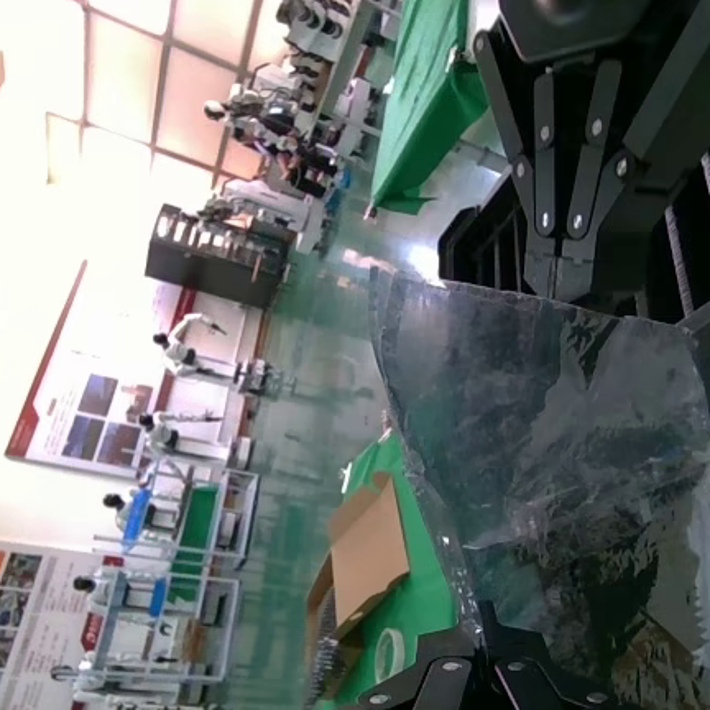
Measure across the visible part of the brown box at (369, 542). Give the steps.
Real span: about 32.0 cm
Opposite edges: (339, 646), (389, 475)
Span in pixels = sqrt((389 - 339)^2 + (646 - 475)^2) = 178 px
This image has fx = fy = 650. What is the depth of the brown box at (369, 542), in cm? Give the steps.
Distance from the camera = focal length * real span / span in pixels = 650 * 32.0 / 178 = 116.9 cm
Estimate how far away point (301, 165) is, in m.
6.136
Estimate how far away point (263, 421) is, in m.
7.332
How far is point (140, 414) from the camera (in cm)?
750.8
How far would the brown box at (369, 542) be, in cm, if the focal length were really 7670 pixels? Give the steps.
Distance from the camera = focal length * real span / span in pixels = 7670 * 32.0 / 178 = 1378.9 cm
